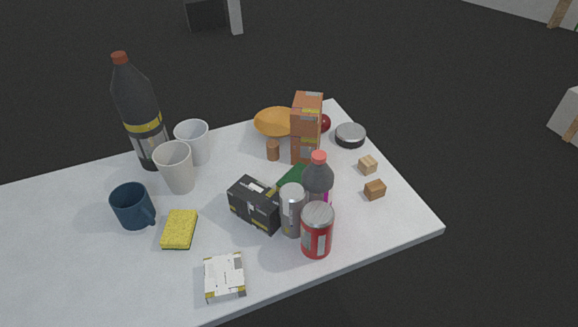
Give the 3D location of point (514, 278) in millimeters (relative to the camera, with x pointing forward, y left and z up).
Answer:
(1462, -902, -463)

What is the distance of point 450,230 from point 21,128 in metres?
2.469

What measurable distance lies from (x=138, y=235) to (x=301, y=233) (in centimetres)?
37.3

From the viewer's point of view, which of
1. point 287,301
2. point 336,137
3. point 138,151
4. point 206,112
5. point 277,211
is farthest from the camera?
point 206,112

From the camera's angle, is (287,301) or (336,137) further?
(287,301)

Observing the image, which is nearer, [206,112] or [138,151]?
[138,151]

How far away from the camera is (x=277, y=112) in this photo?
1.100 metres

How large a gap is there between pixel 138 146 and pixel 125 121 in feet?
0.242

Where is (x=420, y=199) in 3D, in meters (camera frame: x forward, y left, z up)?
(0.872, -0.313, -0.087)

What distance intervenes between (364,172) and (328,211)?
10.26 inches

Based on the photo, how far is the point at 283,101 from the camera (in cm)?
236.0

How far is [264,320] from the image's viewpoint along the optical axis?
136.3 cm

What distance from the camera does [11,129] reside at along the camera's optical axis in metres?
2.210

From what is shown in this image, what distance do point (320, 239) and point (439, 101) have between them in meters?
1.939

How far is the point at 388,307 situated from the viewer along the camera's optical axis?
1.389 meters

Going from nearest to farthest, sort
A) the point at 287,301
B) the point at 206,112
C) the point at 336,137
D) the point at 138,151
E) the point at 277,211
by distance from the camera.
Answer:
the point at 277,211
the point at 138,151
the point at 336,137
the point at 287,301
the point at 206,112

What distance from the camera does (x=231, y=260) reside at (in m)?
0.735

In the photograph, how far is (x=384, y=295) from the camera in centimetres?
142.4

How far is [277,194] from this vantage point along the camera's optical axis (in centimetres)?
79.1

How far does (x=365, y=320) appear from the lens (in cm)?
135.6

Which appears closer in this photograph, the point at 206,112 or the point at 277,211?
the point at 277,211

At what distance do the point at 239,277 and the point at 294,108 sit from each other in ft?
1.304

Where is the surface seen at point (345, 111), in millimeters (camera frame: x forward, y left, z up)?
(2274, -354, 325)
